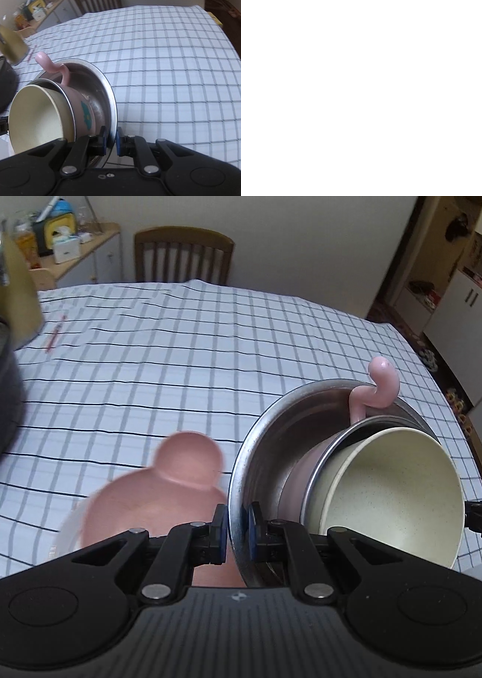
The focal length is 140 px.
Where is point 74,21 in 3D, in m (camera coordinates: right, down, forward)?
(-0.230, -0.397, 0.614)

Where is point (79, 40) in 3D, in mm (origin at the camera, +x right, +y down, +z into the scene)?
(-162, -230, 507)

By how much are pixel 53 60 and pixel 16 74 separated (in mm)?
238

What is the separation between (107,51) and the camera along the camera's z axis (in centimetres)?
43.1

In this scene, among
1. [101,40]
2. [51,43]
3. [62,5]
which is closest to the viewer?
[101,40]

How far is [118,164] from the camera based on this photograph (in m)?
0.258

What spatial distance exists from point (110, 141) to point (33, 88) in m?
0.104

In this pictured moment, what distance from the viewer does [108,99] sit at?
14.6cm

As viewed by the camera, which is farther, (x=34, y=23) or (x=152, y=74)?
(x=34, y=23)

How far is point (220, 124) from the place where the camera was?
24.3 cm

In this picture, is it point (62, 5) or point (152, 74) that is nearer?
point (152, 74)

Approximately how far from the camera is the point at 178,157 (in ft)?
0.214

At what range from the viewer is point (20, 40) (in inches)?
21.31

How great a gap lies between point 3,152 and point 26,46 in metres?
0.550

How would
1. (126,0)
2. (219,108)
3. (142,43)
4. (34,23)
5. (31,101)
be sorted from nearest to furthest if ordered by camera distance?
(31,101) → (219,108) → (142,43) → (34,23) → (126,0)

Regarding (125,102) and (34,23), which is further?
(34,23)

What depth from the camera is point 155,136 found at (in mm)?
270

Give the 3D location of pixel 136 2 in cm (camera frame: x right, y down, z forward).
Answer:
(15.5, -86.0, 103.8)

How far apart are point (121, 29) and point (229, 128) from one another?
465 mm

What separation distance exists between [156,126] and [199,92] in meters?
0.134

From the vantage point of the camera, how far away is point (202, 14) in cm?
43.7

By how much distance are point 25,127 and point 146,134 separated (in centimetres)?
22.2

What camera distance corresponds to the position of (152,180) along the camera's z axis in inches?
2.00
